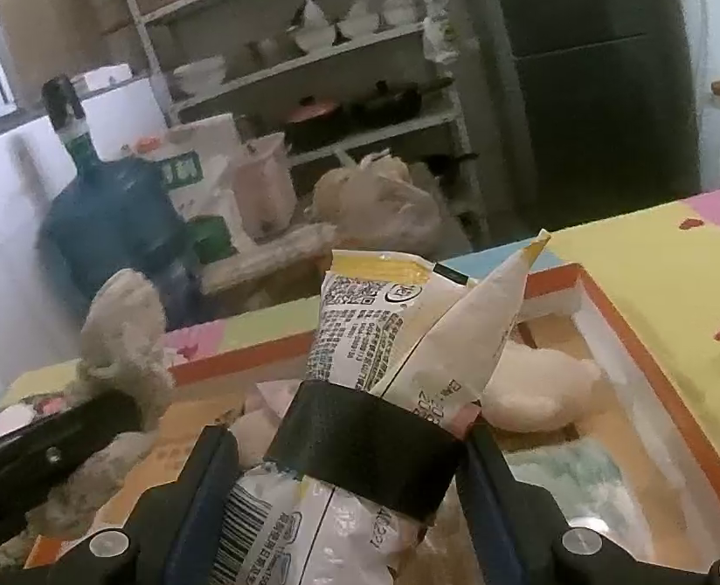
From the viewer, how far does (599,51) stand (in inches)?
62.25

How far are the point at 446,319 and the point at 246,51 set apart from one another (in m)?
2.03

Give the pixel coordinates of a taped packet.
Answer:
(370, 426)

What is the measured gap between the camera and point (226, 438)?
0.369 ft

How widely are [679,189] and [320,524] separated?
2231 mm

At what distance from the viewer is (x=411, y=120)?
1.88 m

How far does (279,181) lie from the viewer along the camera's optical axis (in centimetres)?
144.2

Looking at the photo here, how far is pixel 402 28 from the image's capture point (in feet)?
5.56

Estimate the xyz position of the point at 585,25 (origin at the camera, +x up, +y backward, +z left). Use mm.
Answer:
(897, -1538, -758)

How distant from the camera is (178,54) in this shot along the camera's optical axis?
1.95 meters

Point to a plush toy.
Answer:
(536, 388)

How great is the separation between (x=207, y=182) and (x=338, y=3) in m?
1.08

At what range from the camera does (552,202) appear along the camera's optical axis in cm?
183.2

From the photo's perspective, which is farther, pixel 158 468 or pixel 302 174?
pixel 302 174

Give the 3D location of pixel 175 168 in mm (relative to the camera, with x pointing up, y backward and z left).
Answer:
(306, -1253, 456)

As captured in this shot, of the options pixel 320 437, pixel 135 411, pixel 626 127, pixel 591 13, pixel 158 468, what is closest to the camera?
pixel 320 437

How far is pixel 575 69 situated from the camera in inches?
63.37

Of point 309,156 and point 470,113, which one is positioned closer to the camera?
point 309,156

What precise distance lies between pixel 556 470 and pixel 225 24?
2169 millimetres
